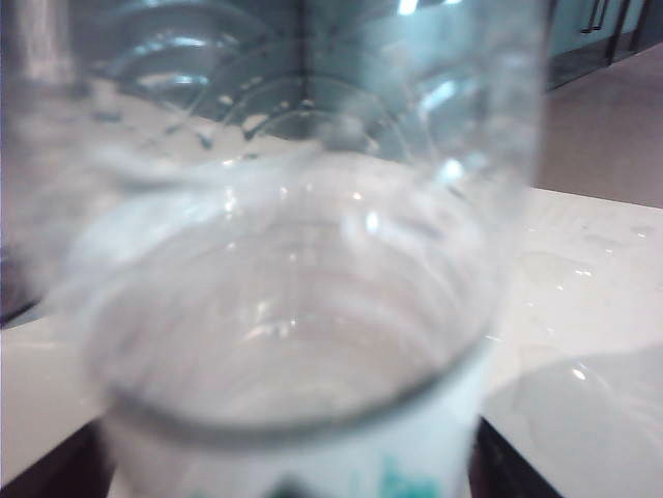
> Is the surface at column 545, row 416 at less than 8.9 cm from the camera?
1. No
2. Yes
1
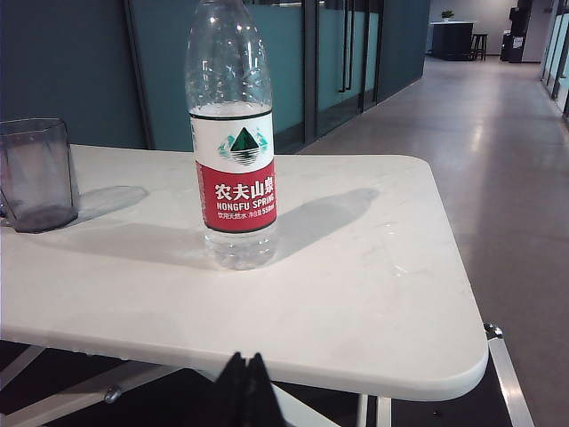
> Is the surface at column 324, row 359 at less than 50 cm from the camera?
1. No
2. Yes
2
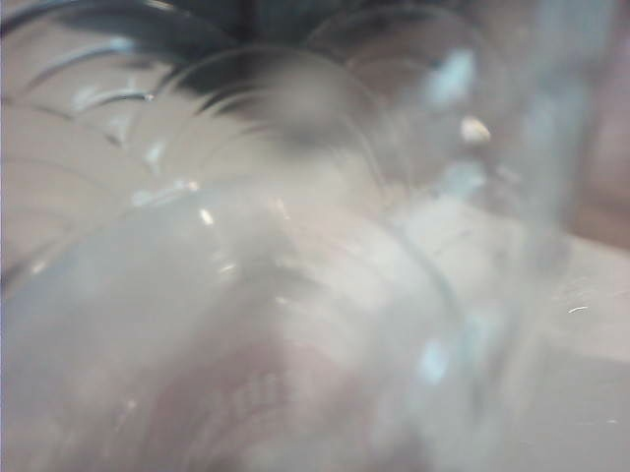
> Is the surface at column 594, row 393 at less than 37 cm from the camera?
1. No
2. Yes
2
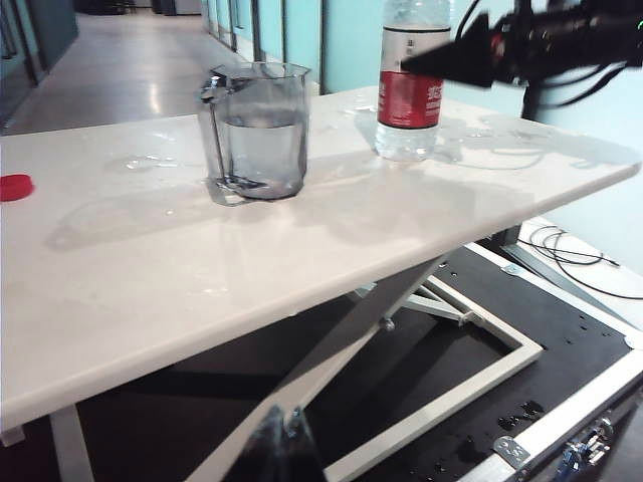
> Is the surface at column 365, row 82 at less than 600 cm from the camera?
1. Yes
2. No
1
